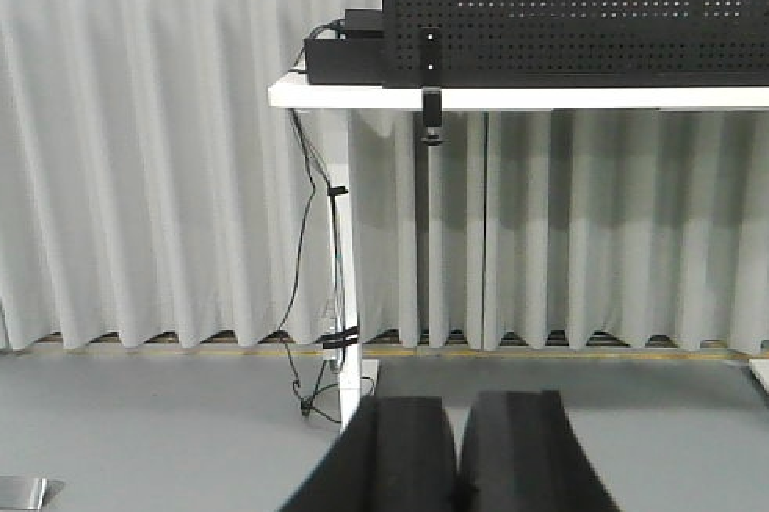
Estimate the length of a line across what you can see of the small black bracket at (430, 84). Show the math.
Real size ≈ 18.0 cm
Edge pixels: (430, 27), (432, 144)
Apparent size = sqrt((432 - 430)^2 + (144 - 27)^2) = 117 px
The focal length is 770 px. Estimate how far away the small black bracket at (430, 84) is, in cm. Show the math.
Distance from the camera = focal length * real size / apparent size = 770 * 18.0 / 117 = 118.5 cm
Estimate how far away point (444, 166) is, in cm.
196.6
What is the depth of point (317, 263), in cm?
208.9
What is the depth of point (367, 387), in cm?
191.1
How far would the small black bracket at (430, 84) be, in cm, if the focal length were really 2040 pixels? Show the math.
Distance from the camera = focal length * real size / apparent size = 2040 * 18.0 / 117 = 313.8 cm
